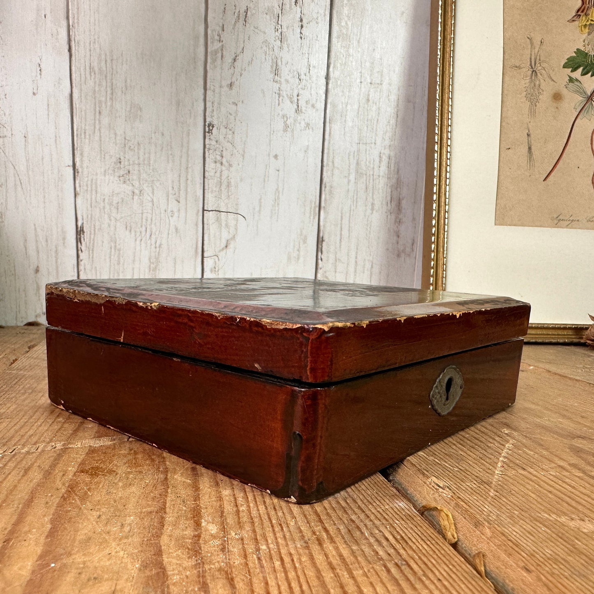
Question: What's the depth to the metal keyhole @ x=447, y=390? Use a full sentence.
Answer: The distance from the camera to the metal keyhole @ x=447, y=390 is 50.1cm.

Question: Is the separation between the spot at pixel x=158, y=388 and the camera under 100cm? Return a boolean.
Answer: true

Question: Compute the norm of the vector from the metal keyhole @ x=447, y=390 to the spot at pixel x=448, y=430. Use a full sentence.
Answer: The straight-line distance between the metal keyhole @ x=447, y=390 and the spot at pixel x=448, y=430 is 2.9cm.

